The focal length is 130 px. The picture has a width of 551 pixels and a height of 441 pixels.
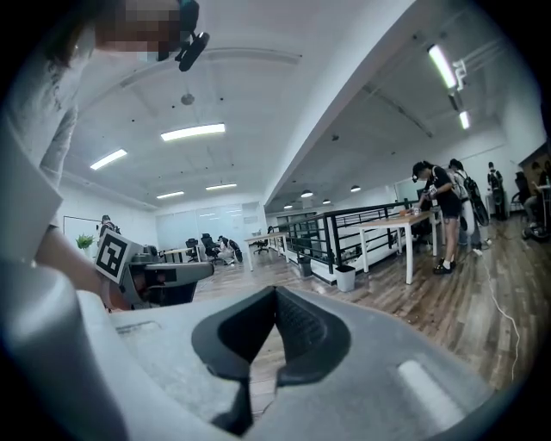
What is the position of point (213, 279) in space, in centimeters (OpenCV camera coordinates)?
(-141.9, 134.1, 260.4)

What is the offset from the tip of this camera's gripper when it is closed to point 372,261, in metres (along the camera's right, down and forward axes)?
(1.682, 0.670, 1.802)

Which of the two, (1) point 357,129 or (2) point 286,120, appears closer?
(2) point 286,120

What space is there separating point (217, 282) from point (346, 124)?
4.877 m

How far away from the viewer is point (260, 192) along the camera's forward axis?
5909 millimetres

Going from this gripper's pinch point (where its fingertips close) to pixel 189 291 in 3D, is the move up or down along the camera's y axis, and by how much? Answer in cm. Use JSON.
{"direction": "down", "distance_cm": 5.9}

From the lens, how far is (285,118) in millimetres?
2346

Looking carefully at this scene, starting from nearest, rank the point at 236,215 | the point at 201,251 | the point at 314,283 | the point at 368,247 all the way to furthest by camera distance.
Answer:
the point at 314,283 → the point at 368,247 → the point at 201,251 → the point at 236,215

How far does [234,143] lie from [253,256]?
13.186 ft

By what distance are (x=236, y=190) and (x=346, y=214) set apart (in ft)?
16.060

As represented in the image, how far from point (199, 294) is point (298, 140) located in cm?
319.5

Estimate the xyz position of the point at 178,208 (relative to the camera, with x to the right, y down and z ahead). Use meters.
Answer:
(-4.392, -0.508, 4.966)

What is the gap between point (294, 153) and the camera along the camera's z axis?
91.39 inches

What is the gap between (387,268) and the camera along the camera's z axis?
1.623 m

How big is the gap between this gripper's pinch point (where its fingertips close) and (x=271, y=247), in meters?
5.353

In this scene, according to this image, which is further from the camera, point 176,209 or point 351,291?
point 176,209

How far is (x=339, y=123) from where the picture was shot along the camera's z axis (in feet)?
8.718

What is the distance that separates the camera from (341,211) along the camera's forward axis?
6.226 ft

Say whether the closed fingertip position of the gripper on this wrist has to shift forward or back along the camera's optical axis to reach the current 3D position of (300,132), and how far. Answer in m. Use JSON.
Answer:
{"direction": "forward", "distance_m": 1.836}

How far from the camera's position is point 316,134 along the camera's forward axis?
5.668 feet

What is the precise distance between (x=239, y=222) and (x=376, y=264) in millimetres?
4968

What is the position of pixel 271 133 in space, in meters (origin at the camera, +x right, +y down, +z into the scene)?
(-0.149, -2.497, 3.331)

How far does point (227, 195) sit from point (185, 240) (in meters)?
2.683

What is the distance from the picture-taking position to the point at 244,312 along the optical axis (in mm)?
71

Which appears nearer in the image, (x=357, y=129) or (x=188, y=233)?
(x=357, y=129)

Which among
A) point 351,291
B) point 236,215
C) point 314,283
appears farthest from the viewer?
point 236,215

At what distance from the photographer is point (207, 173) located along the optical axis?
5081 millimetres
